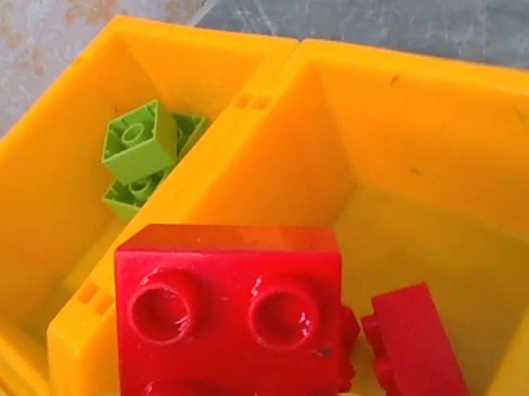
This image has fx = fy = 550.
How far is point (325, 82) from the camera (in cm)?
20.2
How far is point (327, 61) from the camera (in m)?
0.19
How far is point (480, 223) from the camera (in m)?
0.21
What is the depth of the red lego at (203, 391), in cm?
7.7
